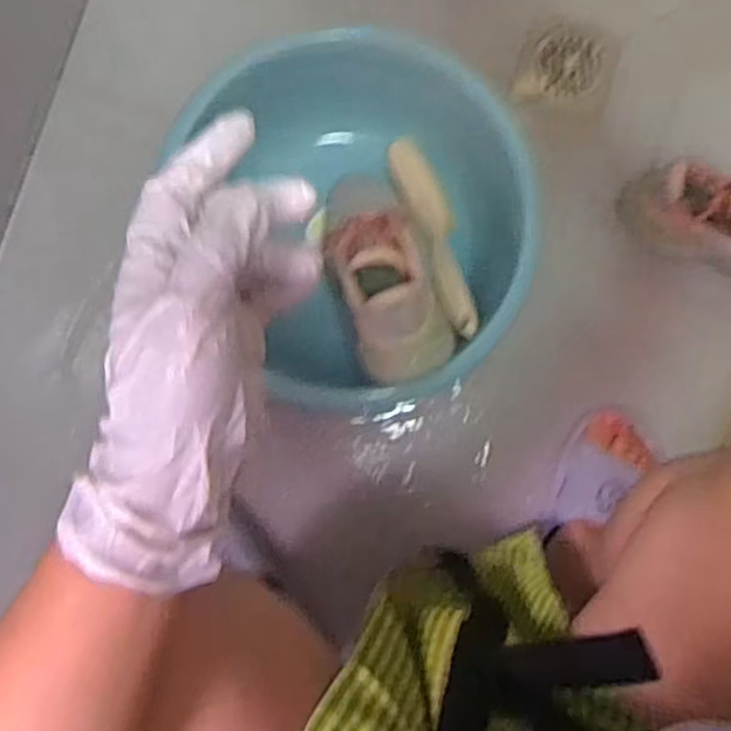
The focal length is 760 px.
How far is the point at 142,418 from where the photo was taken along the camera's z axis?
277mm

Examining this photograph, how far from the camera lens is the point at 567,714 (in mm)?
478

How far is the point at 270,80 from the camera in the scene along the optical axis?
2.327 feet

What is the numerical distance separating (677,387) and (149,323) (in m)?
0.70

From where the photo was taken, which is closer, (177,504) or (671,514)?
(177,504)

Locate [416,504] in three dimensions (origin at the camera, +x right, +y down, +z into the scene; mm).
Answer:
(56, 153, 832)

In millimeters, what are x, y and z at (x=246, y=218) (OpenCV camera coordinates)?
(-45, -55, 285)

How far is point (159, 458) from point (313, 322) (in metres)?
0.52

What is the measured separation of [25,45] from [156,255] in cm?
58.1

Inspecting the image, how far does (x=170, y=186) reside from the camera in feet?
0.99

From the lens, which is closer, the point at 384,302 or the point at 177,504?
the point at 177,504

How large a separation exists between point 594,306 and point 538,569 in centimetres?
35.6

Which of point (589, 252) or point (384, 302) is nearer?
point (384, 302)

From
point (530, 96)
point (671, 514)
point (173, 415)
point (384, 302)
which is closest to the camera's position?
point (173, 415)

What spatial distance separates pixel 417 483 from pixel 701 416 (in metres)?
0.31

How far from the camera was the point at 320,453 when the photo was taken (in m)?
0.81

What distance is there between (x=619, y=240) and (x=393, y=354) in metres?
0.34

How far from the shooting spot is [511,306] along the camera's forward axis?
674 millimetres

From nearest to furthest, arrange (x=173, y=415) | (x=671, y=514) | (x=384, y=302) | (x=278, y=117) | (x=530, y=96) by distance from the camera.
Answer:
(x=173, y=415) < (x=671, y=514) < (x=384, y=302) < (x=278, y=117) < (x=530, y=96)

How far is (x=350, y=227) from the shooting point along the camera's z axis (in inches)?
26.56

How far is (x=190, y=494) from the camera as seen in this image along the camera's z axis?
28.3 centimetres

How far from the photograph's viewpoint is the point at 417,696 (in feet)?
1.57

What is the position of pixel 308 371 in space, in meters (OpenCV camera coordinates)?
(-0.060, 0.007, 0.794)
